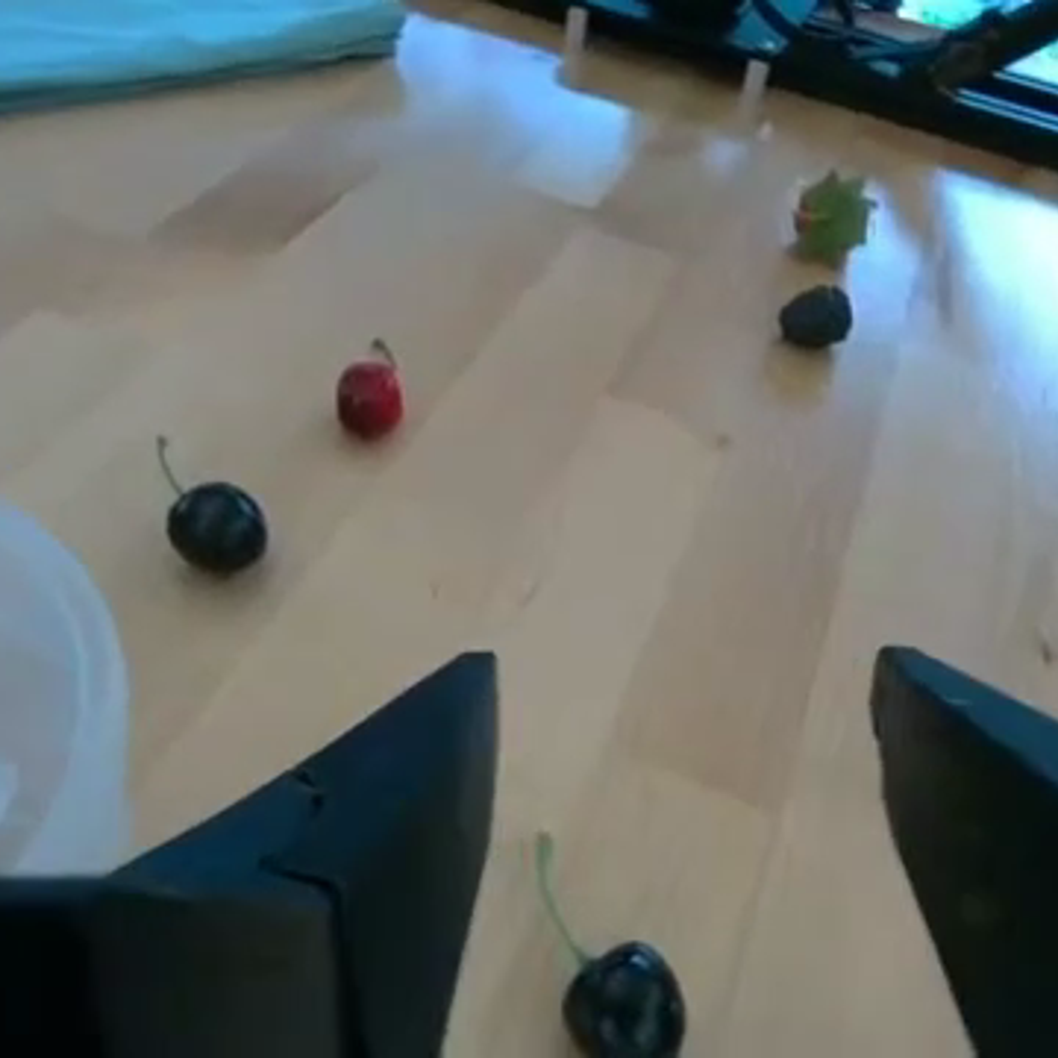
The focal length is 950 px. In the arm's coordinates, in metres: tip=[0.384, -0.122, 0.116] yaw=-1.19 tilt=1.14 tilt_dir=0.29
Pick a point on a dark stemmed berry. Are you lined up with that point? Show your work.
Dark stemmed berry: at (624, 997)
Going straight down, the gripper lands at: (515, 1041)
Error right in the image ≈ 0.019 m
Error up in the image ≈ 0.004 m
Image right, in the arm's axes = (cos(yaw), sin(yaw)) = (cos(-1.19), sin(-1.19)) = (0.372, -0.928)
Image up, in the arm's axes = (-sin(yaw), cos(yaw)) = (0.928, 0.372)
Move = error right * image right + error up * image up = 0.019 * (0.372, -0.928) + 0.004 * (0.928, 0.372) = (0.011, -0.016) m
New position = tip + move = (0.384, -0.122) + (0.011, -0.016) = (0.395, -0.138) m
Length of the move = sqrt(0.011^2 + (-0.016)^2) = 0.019 m
Lined up (within 0.02 m)? 0.019 < 0.02, so yes
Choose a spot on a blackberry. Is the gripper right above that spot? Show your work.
Blackberry: at (812, 312)
Going straight down, the gripper lands at: (515, 1041)
Error right in the image ≈ 0.096 m
Error up in the image ≈ 0.253 m
Image right, in the arm's axes = (cos(yaw), sin(yaw)) = (cos(-1.19), sin(-1.19)) = (0.372, -0.928)
Image up, in the arm's axes = (-sin(yaw), cos(yaw)) = (0.928, 0.372)
Move = error right * image right + error up * image up = 0.096 * (0.372, -0.928) + 0.253 * (0.928, 0.372) = (0.270, 0.005) m
New position = tip + move = (0.384, -0.122) + (0.270, 0.005) = (0.654, -0.117) m
Length of the move = sqrt(0.270^2 + 0.005^2) = 0.270 m
Lined up (within 0.02 m)? 0.270 >= 0.02, so no
